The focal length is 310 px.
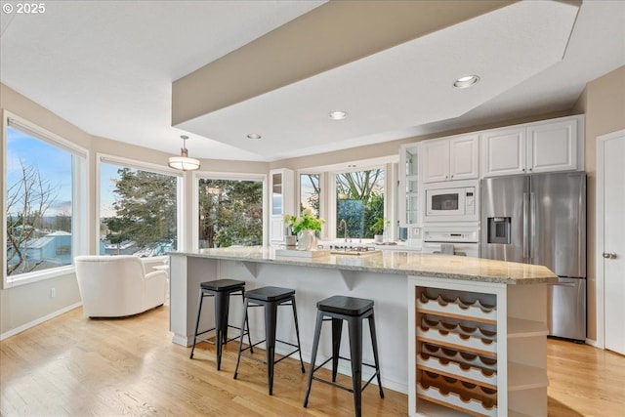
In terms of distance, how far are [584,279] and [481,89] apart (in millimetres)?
2398

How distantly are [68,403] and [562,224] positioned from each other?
4524mm

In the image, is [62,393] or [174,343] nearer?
[62,393]

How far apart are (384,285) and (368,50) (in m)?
1.60

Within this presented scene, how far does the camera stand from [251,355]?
2.84 metres

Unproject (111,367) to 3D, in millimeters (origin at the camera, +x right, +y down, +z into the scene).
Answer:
(-1683, 1335, 2576)

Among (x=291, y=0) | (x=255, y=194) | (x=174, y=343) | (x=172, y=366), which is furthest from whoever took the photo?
(x=255, y=194)

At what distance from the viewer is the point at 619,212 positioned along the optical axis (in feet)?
9.43

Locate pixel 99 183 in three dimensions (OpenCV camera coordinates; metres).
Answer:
(-3.34, -0.40, 4.80)

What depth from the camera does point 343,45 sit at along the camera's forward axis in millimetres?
1831

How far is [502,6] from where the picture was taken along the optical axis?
138 cm

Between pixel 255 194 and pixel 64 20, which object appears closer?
pixel 64 20

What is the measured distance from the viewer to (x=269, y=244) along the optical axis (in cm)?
636

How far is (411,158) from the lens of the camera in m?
4.39

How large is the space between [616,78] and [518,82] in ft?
5.60

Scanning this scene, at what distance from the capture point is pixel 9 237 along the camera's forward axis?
3428 millimetres

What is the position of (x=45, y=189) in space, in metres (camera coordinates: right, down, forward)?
(-3.44, -0.24, 3.96)

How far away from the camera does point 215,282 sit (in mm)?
2885

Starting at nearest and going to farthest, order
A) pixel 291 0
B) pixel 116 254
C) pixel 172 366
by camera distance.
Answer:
pixel 291 0, pixel 172 366, pixel 116 254

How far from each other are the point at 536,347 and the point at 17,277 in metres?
4.94

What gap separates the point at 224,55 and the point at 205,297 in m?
2.36

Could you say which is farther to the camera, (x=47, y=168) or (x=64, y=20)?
(x=47, y=168)

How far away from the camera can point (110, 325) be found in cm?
366
